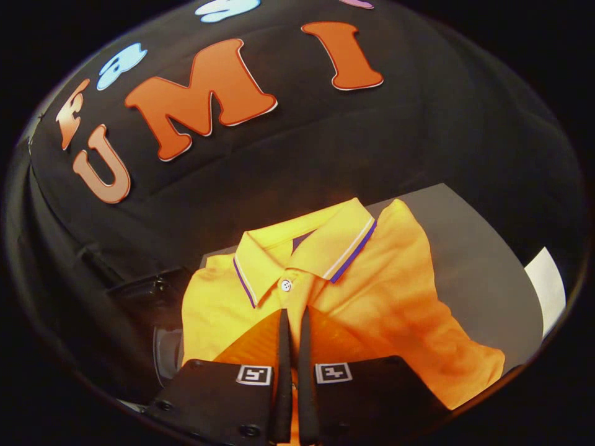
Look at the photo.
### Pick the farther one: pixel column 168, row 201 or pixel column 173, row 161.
pixel column 168, row 201

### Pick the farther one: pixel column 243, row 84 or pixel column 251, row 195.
pixel column 251, row 195

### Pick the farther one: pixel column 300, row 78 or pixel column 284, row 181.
pixel column 284, row 181

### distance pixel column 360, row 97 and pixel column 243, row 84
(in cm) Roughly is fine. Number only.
32

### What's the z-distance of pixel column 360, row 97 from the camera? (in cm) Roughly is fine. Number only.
44

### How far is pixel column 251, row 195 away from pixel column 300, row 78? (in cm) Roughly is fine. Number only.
44

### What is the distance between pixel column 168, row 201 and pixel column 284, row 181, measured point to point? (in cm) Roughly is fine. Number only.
42

